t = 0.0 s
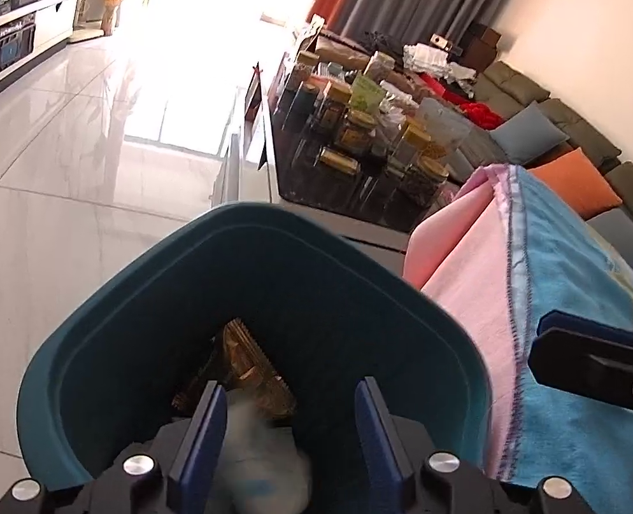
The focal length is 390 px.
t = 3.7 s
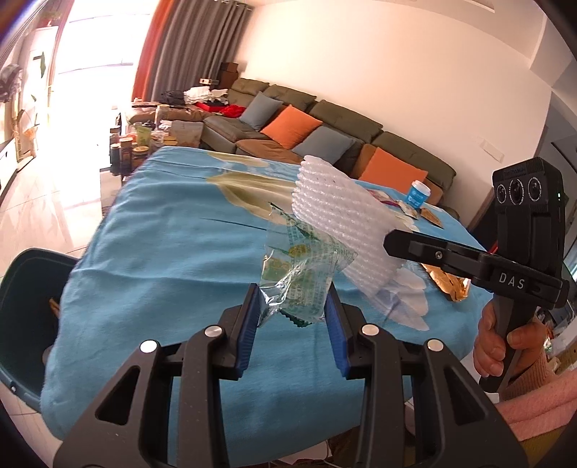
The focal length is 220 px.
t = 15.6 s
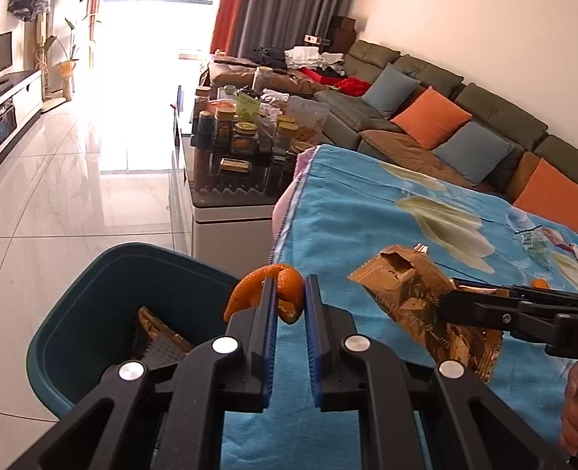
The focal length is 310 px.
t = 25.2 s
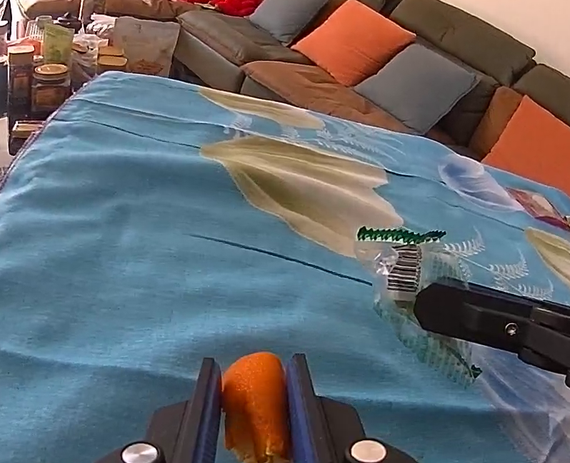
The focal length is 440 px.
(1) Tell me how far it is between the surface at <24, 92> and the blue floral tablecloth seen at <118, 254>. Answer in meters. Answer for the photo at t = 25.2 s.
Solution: about 0.91m
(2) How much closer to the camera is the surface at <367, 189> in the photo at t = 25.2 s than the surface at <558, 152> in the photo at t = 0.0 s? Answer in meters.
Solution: 1.57m
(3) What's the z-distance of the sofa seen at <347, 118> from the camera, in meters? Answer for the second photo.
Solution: about 1.74m
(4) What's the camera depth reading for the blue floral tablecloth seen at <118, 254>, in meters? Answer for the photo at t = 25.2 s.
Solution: about 0.19m
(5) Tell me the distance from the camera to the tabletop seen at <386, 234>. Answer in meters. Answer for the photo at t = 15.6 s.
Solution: about 0.31m
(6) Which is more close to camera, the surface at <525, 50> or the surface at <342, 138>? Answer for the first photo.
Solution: the surface at <342, 138>
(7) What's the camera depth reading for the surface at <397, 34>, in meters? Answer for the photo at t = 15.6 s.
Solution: about 2.40m
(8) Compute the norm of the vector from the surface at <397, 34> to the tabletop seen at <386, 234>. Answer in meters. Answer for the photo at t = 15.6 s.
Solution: about 3.00m
